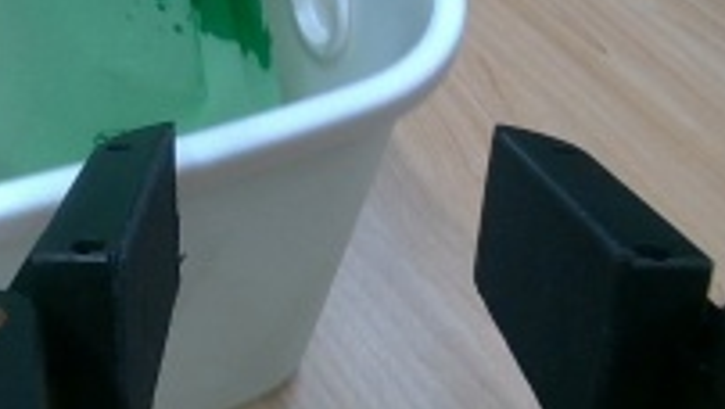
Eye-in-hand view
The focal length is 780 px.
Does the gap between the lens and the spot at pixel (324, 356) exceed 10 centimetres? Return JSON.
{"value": true}

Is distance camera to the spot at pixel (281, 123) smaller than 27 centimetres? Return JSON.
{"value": true}

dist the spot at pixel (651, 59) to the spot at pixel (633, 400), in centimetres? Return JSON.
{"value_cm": 33.7}

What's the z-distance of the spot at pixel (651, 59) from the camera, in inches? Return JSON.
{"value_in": 15.1}

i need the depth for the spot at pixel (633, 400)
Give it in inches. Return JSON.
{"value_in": 3.0}

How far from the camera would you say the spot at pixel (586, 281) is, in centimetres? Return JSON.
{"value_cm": 7.8}

